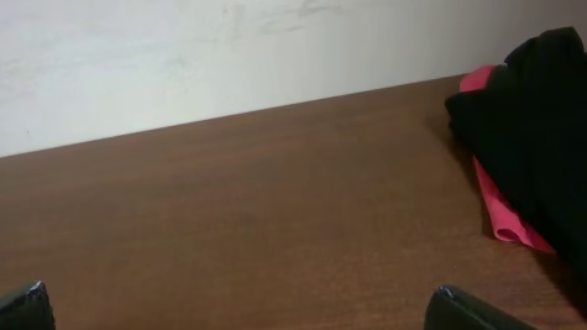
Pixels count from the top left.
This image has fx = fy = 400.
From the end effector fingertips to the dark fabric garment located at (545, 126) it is sixteen inches.
